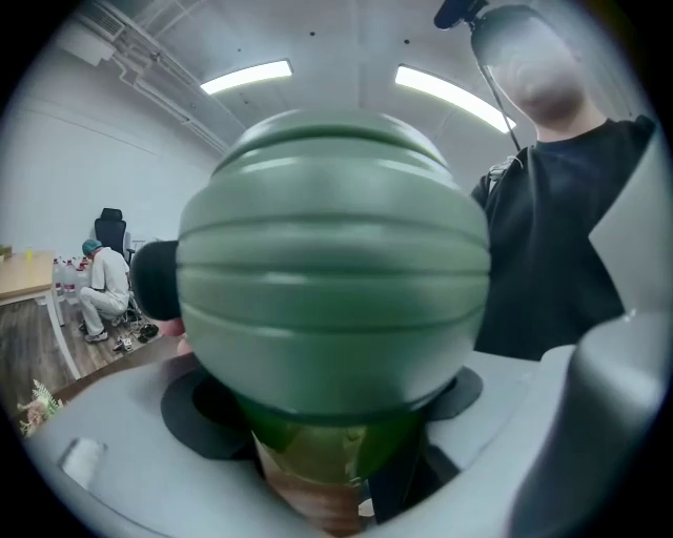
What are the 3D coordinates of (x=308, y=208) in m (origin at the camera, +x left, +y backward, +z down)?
(0.018, -0.108, -0.041)

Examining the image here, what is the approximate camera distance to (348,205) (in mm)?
116

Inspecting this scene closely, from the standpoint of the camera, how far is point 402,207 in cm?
10.9

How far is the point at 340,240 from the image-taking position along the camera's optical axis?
105mm

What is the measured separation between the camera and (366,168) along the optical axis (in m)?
0.109

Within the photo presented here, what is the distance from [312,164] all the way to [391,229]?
0.074 metres

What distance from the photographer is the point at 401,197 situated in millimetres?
108

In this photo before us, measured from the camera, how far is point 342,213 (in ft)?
0.371

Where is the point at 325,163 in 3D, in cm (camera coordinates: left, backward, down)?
(0.6, -10.3, -7.5)

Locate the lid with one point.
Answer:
(331, 284)

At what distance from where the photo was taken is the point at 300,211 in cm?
10.8

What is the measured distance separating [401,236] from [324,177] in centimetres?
7.0

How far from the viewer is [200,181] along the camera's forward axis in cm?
255.9
